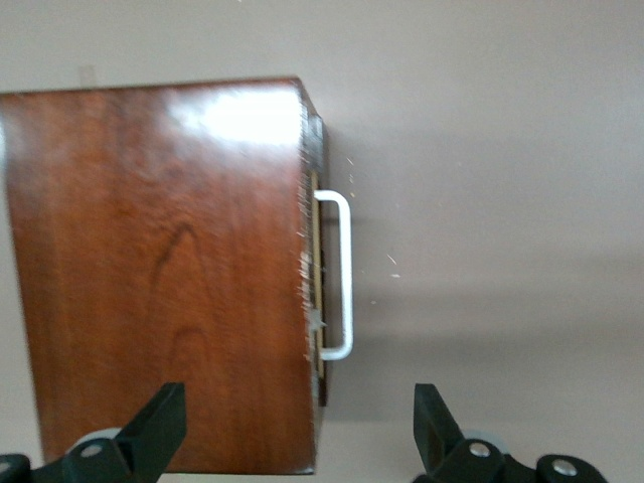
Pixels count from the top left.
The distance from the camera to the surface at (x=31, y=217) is 33cm.
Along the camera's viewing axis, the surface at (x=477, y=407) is 54cm out.
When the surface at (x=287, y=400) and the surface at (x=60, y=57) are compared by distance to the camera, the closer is the surface at (x=287, y=400).
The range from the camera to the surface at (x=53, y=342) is 35cm.
